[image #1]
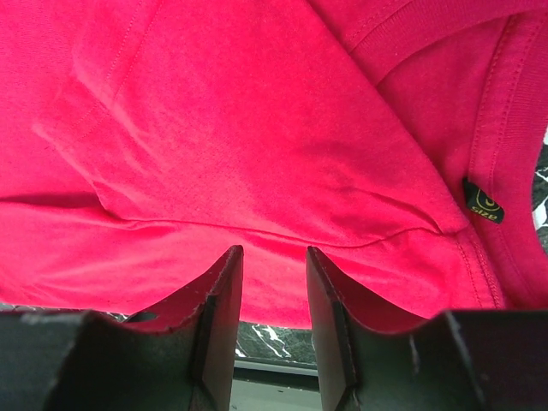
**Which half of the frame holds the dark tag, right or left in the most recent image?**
right

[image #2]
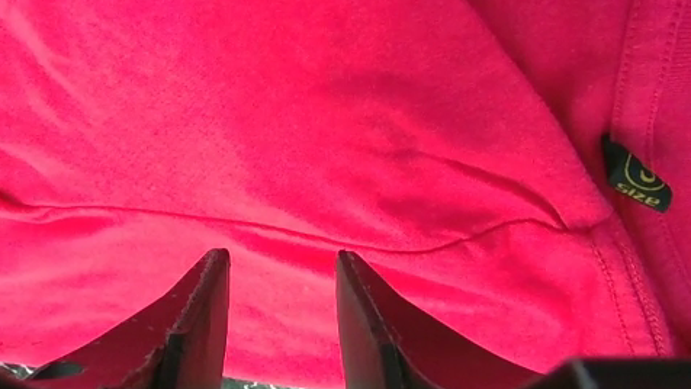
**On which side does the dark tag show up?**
right

